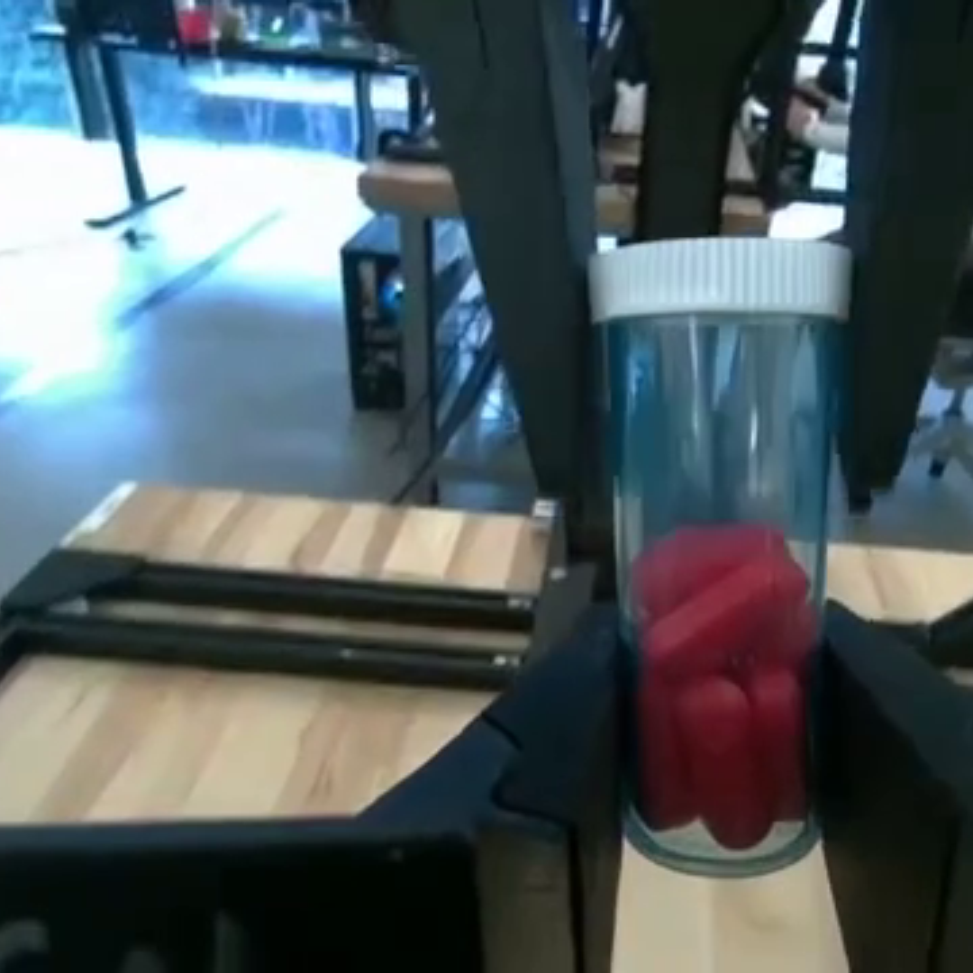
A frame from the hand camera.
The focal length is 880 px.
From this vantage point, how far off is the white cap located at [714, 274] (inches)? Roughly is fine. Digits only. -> 3
